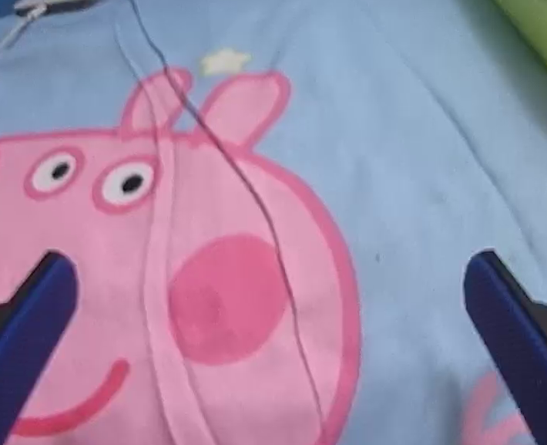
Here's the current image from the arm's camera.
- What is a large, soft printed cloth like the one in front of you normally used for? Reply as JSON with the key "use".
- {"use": "Covering something such as a bed, or keeping someone warm"}
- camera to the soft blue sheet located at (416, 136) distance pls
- It's 185 millimetres away.
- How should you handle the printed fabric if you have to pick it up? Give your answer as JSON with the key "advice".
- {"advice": "Pinch a fold gently between the fingers and lift slowly, making sure it doesn't snag or stretch."}
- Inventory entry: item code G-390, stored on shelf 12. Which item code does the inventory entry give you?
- The item code is G-390.
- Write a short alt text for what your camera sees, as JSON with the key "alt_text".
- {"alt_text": "A pink cartoon pig printed on light blue fabric, with a thin dark line running across it and two dark gripper fingers at the sides."}
